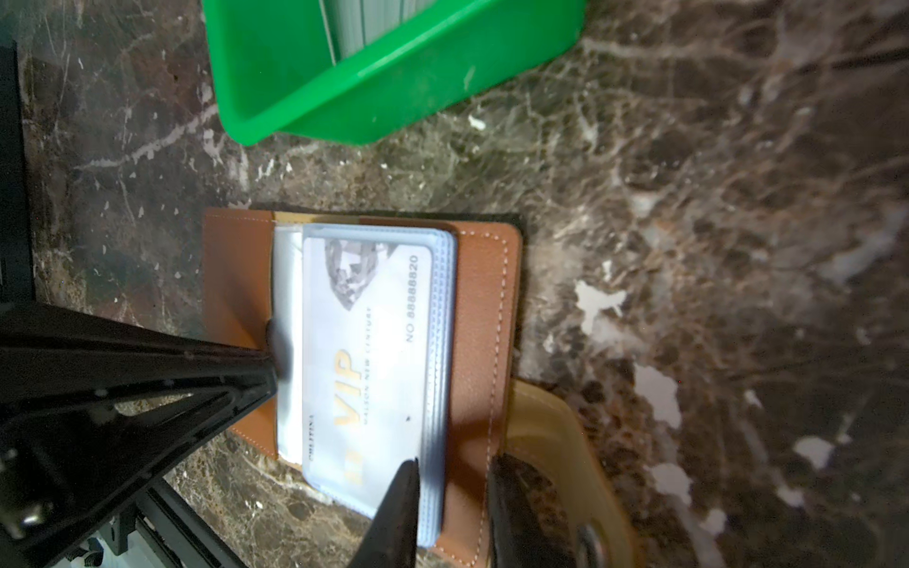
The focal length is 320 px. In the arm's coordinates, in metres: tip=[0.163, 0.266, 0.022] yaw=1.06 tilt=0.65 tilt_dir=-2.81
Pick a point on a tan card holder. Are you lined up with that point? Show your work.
Tan card holder: pixel (482, 320)
Going straight down, the gripper lands at: (457, 467)
Offset right in the picture ≈ 0.010 m
Offset up in the picture ≈ 0.044 m
Picture right, in the arm's axes = (cos(yaw), sin(yaw)) = (cos(1.06), sin(1.06)) = (0.489, 0.872)
Picture up, in the arm's axes = (-sin(yaw), cos(yaw)) = (-0.872, 0.489)
Move = offset right × picture right + offset up × picture up = 0.010 × (0.489, 0.872) + 0.044 × (-0.872, 0.489) = (-0.033, 0.030) m
New position = tip + move = (0.163, 0.266) + (-0.033, 0.030) = (0.130, 0.296) m
Length of the move = √((-0.033)² + 0.030²) = 0.045 m
Lined up (within 0.02 m)? 0.045 ≥ 0.02, so no
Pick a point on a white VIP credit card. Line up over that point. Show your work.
White VIP credit card: pixel (368, 344)
Going straight down, the gripper lands at: (457, 467)
Offset right in the picture ≈ -0.030 m
Offset up in the picture ≈ 0.035 m
Picture right, in the arm's axes = (cos(yaw), sin(yaw)) = (cos(1.06), sin(1.06)) = (0.489, 0.872)
Picture up, in the arm's axes = (-sin(yaw), cos(yaw)) = (-0.872, 0.489)
Move = offset right × picture right + offset up × picture up = -0.030 × (0.489, 0.872) + 0.035 × (-0.872, 0.489) = (-0.045, -0.009) m
New position = tip + move = (0.163, 0.266) + (-0.045, -0.009) = (0.118, 0.257) m
Length of the move = √((-0.045)² + (-0.009)²) = 0.046 m
Lined up before the move (within 0.02 m)? 0.046 ≥ 0.02, so no
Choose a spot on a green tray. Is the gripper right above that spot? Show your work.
Green tray: pixel (393, 98)
Going straight down, the gripper lands at: (457, 467)
Offset right in the picture ≈ -0.008 m
Offset up in the picture ≈ 0.099 m
Picture right, in the arm's axes = (cos(yaw), sin(yaw)) = (cos(1.06), sin(1.06)) = (0.489, 0.872)
Picture up, in the arm's axes = (-sin(yaw), cos(yaw)) = (-0.872, 0.489)
Move = offset right × picture right + offset up × picture up = -0.008 × (0.489, 0.872) + 0.099 × (-0.872, 0.489) = (-0.090, 0.041) m
New position = tip + move = (0.163, 0.266) + (-0.090, 0.041) = (0.073, 0.307) m
Length of the move = √((-0.090)² + 0.041²) = 0.099 m
Lined up (within 0.02 m)? 0.099 ≥ 0.02, so no
